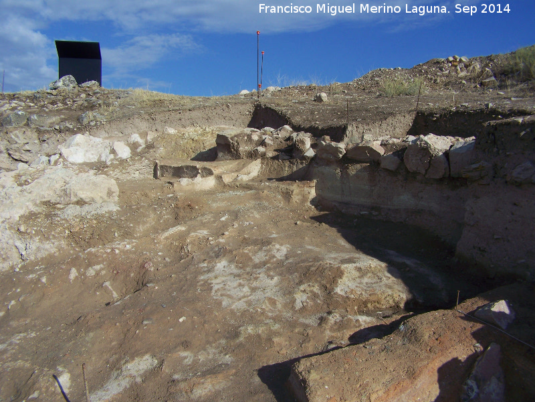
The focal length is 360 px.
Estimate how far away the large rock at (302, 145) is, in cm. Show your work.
Edges: (300, 132), (300, 158)
Physical span: about 38.7 cm
Span in the image = 158 - 132 = 26 px
Depth = focal length * physical span / span in the image = 360 * 38.7 / 26 = 535.8 cm
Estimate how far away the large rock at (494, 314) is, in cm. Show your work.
Edges: (478, 309), (511, 323)
Physical span: about 22.0 cm
Span in the image = sqrt((511 - 478)^2 + (323 - 309)^2) = 36 px
Depth = focal length * physical span / span in the image = 360 * 22.0 / 36 = 220.0 cm
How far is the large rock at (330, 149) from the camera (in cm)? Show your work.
Edges: (317, 148), (345, 153)
Physical span: about 36.7 cm
Span in the image = sqrt((345 - 317)^2 + (153 - 148)^2) = 28 px
Depth = focal length * physical span / span in the image = 360 * 36.7 / 28 = 471.9 cm
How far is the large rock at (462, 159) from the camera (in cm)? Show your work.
Edges: (464, 138), (461, 177)
Physical span: about 37.6 cm
Span in the image = sqrt((464 - 461)^2 + (177 - 138)^2) = 39 px
Depth = focal length * physical span / span in the image = 360 * 37.6 / 39 = 347.1 cm
